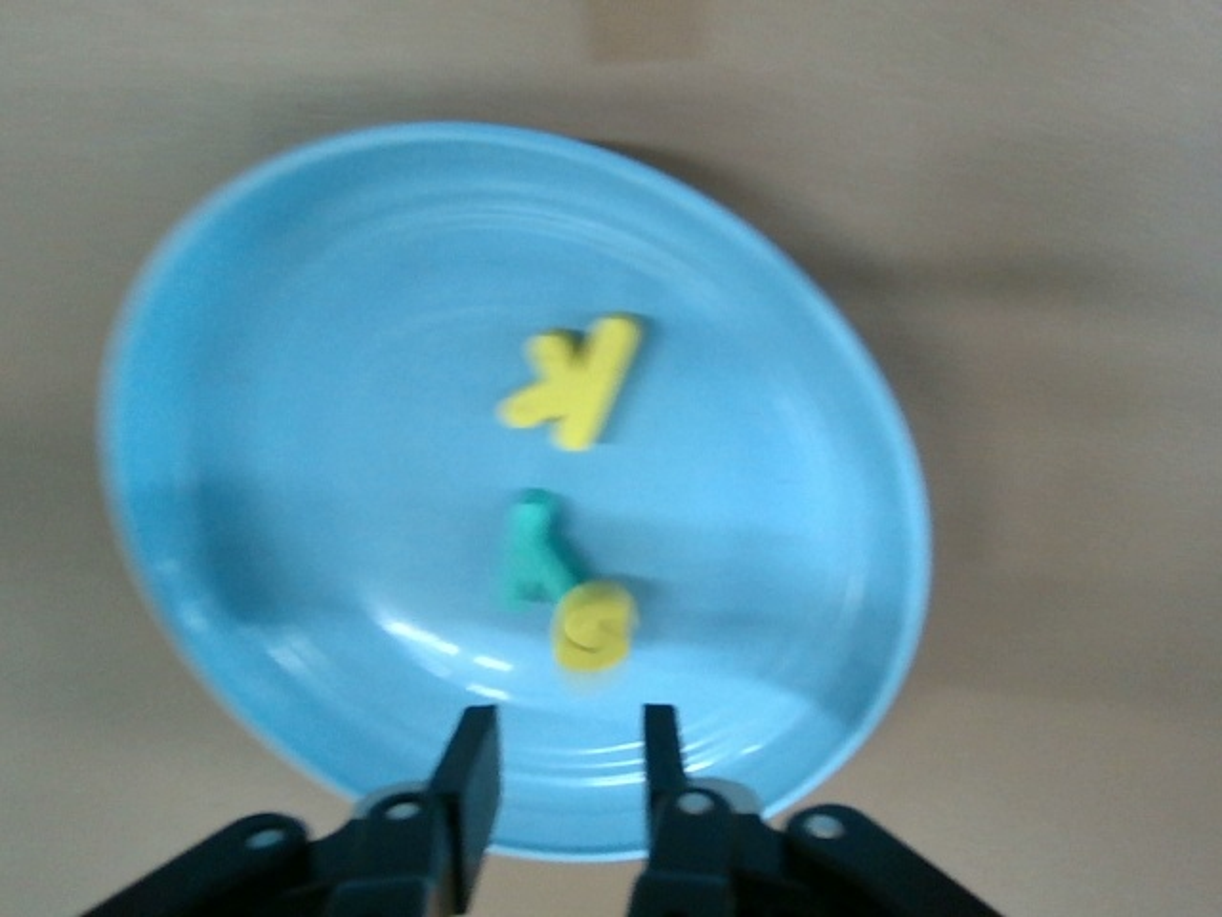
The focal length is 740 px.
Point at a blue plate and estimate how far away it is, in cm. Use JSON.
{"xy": [230, 383], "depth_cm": 17.8}
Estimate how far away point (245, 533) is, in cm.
20.1
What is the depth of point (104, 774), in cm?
27.8
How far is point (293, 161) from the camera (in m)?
0.143
